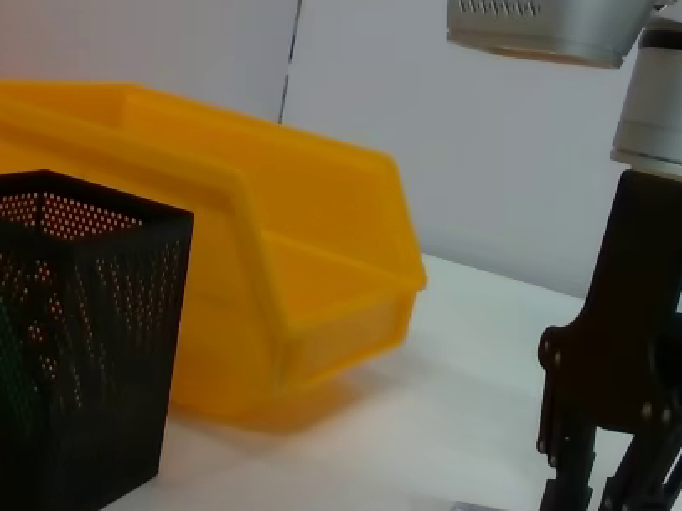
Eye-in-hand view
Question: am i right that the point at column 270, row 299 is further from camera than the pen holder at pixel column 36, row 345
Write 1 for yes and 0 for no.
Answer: 1

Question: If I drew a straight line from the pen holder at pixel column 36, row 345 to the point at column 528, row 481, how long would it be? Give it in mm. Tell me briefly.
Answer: Somewhere around 242 mm.

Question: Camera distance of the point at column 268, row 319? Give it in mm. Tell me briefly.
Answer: Approximately 433 mm.

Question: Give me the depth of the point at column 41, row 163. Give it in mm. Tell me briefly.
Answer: Close to 486 mm.

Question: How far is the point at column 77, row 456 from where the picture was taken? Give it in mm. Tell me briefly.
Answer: About 359 mm.

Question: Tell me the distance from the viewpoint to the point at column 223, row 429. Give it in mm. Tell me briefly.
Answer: About 464 mm from the camera.

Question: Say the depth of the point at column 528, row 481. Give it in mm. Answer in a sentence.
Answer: The depth is 471 mm.

